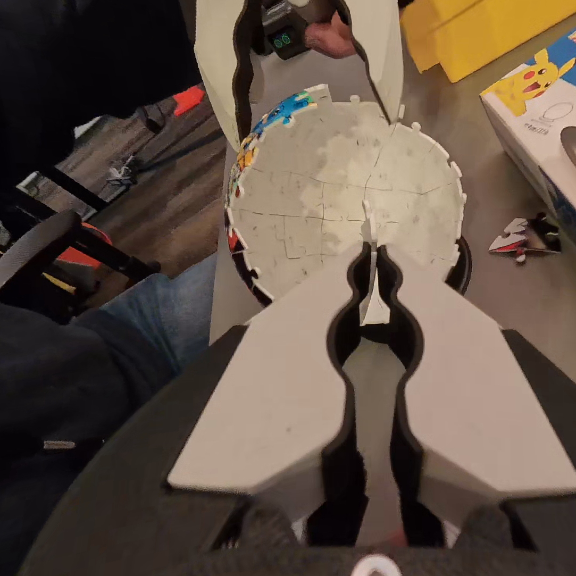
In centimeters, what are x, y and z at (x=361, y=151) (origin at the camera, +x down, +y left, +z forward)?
(-6.9, -3.9, 21.4)

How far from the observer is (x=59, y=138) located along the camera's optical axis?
417 mm

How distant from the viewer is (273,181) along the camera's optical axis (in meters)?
0.204

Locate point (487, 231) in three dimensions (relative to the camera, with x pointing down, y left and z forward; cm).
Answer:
(-3.5, -12.3, 24.4)

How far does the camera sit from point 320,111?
0.663ft

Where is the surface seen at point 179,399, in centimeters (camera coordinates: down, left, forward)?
(2.0, 1.8, 8.3)

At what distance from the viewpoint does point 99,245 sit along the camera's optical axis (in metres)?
0.847

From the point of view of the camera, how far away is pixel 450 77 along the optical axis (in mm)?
339

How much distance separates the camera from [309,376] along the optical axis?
8.3 cm

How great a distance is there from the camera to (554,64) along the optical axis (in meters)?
0.210

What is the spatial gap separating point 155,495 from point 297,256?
0.148 meters

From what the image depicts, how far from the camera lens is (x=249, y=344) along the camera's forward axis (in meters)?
0.093

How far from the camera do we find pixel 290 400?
3.11 inches
